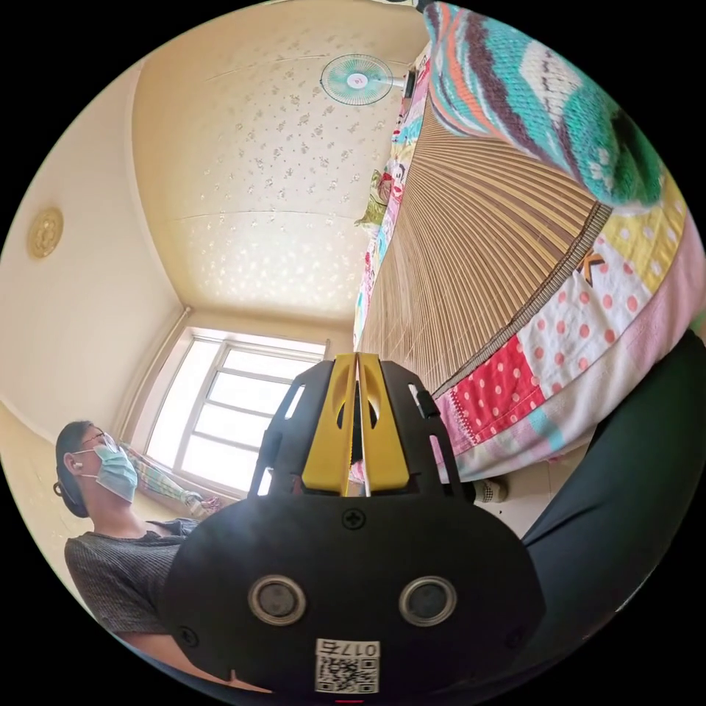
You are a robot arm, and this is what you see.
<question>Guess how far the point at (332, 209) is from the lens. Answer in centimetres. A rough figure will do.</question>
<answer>Approximately 126 centimetres.</answer>
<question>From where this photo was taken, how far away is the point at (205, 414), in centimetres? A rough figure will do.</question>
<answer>180 centimetres or so.</answer>
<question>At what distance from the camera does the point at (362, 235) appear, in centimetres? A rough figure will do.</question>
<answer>Roughly 142 centimetres from the viewpoint.</answer>
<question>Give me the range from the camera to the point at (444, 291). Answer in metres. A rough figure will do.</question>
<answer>Roughly 0.28 metres from the viewpoint.</answer>
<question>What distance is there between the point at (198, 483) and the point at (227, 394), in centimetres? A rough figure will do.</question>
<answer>Looks like 97 centimetres.</answer>
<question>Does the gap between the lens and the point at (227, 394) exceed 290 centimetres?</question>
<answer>No.</answer>
